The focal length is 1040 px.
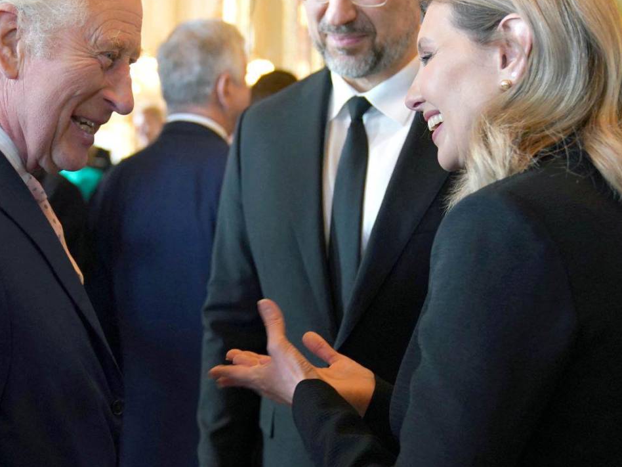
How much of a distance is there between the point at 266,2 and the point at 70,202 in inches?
220

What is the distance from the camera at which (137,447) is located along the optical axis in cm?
291

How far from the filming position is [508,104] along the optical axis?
129 cm

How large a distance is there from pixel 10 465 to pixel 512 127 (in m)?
0.73

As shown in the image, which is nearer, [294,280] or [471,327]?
[471,327]

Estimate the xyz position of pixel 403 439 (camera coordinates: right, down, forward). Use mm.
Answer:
(107, 239, 1206)

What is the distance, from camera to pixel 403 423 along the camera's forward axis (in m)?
1.22

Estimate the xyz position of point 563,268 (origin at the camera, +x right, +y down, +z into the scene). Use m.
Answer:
(0.28, 0.04, 1.14)

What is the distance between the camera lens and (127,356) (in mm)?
2952

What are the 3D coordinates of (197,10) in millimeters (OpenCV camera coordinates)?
(-1547, -3039, 14314)

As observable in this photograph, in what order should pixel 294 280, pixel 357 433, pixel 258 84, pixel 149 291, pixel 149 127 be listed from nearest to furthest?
pixel 357 433 → pixel 294 280 → pixel 149 291 → pixel 258 84 → pixel 149 127

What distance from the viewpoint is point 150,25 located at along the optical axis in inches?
560

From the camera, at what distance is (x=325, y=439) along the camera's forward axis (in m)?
1.34

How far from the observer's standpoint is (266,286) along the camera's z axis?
195 cm

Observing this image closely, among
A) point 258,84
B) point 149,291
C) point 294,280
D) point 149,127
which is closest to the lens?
point 294,280

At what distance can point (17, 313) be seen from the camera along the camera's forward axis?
123cm

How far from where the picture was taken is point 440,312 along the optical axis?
3.84ft

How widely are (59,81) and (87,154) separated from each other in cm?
14

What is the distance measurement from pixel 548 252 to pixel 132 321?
1965 millimetres

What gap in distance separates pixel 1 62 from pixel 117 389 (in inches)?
18.1

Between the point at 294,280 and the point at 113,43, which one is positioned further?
the point at 294,280

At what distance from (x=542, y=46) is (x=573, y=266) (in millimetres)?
288

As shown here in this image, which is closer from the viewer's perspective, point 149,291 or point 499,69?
point 499,69
